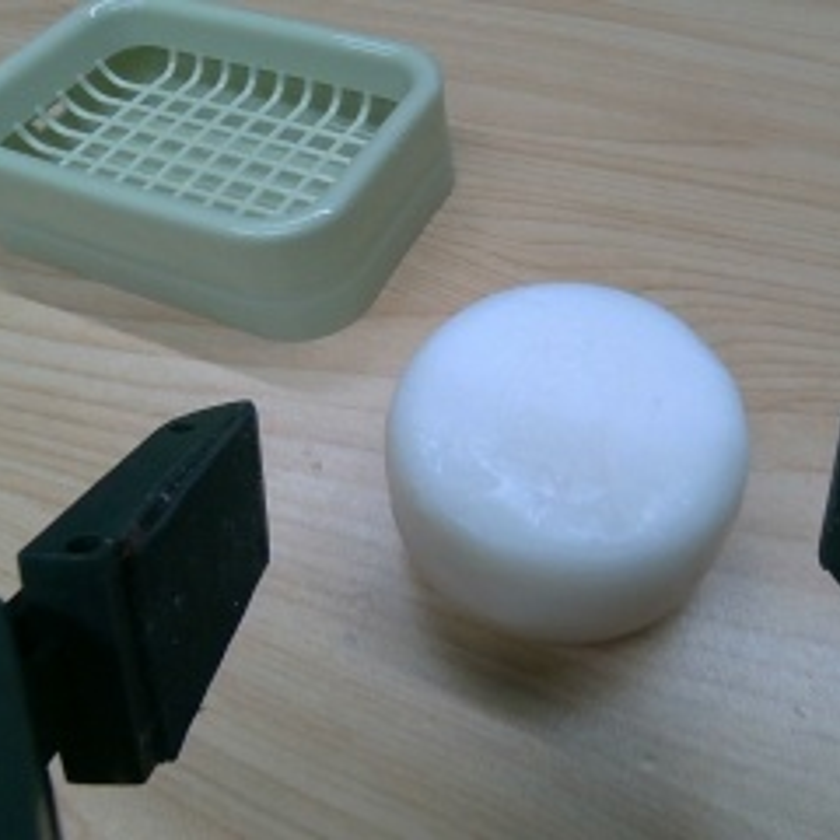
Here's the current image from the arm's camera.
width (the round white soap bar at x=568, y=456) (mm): 62
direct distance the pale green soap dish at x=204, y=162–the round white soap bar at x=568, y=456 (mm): 144
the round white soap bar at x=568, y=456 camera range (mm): 127
